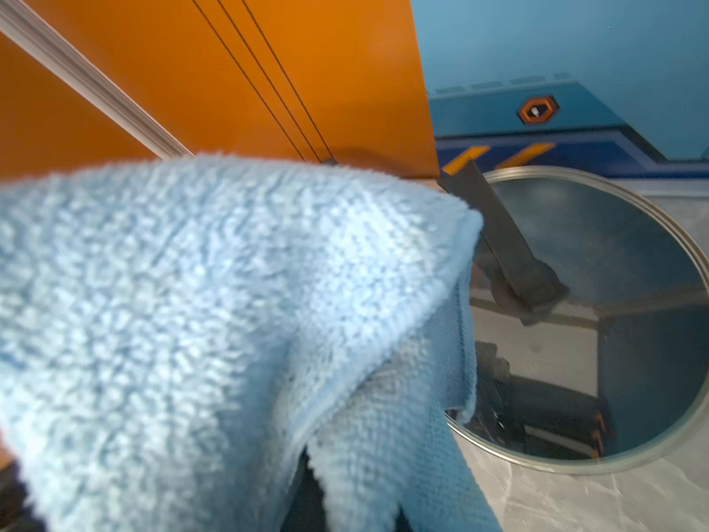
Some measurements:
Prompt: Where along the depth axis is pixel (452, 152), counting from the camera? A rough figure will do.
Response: approximately 49 cm

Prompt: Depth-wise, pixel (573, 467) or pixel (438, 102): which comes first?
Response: pixel (573, 467)

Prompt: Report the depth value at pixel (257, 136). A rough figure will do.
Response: approximately 60 cm

